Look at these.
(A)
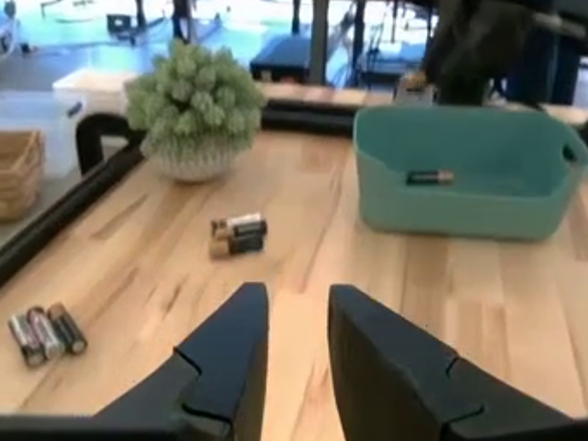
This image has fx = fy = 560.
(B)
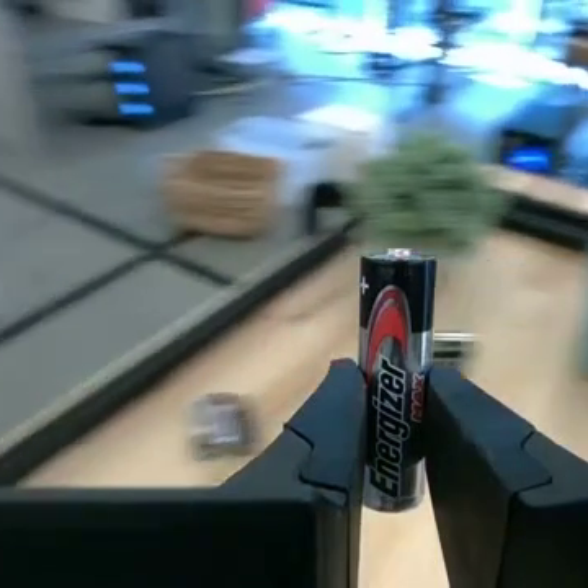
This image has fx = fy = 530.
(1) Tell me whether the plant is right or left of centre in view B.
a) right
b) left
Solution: a)
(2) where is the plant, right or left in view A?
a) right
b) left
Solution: b)
